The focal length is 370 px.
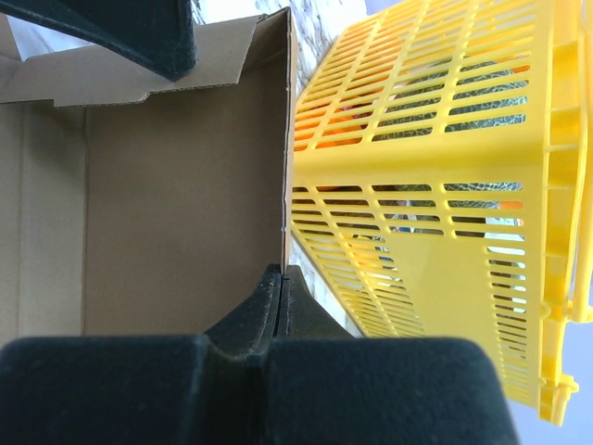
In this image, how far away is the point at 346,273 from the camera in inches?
15.02

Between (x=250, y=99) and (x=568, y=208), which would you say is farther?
(x=568, y=208)

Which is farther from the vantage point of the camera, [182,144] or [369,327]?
[369,327]

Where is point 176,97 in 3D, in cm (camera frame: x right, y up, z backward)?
(-5.8, 6.0, -17.2)

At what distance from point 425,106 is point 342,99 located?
0.303ft

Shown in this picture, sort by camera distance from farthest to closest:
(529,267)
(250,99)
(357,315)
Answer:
(357,315), (529,267), (250,99)

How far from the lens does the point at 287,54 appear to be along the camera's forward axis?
13.6cm

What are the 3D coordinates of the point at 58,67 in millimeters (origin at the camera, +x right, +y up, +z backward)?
(-110, 72, -164)

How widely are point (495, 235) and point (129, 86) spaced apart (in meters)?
0.22

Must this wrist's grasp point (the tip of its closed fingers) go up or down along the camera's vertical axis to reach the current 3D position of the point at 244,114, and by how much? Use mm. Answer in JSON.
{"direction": "up", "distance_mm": 68}

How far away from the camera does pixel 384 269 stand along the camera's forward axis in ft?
1.10

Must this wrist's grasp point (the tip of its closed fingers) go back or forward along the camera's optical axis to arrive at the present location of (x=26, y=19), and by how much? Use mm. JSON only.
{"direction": "back", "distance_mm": 60}

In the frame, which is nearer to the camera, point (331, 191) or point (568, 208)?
point (568, 208)

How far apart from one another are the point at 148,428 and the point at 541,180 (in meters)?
0.20

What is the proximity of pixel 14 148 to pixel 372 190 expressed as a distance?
0.672 ft

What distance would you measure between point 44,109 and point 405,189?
0.694ft

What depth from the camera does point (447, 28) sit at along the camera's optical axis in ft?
0.96

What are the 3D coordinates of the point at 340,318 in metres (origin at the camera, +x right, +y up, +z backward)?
(0.054, -0.123, -0.476)

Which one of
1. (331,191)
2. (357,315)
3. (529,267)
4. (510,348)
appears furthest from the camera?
(357,315)

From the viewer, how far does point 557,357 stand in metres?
0.29

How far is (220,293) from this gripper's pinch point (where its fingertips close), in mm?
38

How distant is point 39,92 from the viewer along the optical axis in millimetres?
160

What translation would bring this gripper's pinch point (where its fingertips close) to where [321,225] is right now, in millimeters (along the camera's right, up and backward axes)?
(26, 18, -176)

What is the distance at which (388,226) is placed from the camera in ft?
0.91

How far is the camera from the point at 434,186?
22.1 centimetres

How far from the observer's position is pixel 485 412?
0.03 meters

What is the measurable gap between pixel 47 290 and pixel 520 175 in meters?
0.25
